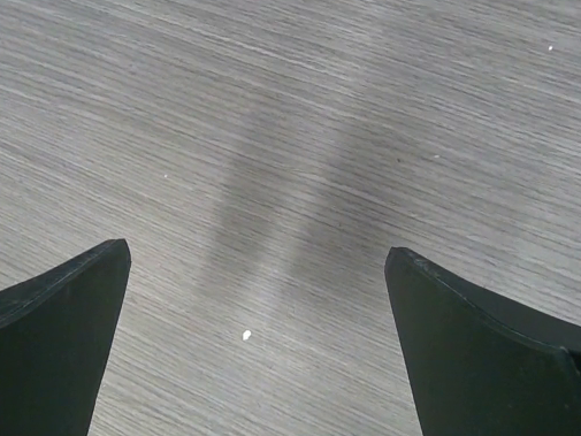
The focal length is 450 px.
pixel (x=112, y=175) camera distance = 24.7 cm
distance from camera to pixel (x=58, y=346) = 9.8 cm
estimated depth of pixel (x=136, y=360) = 25.1 cm
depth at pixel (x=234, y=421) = 24.4 cm
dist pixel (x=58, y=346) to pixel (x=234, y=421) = 16.8 cm
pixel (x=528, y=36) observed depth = 21.3 cm
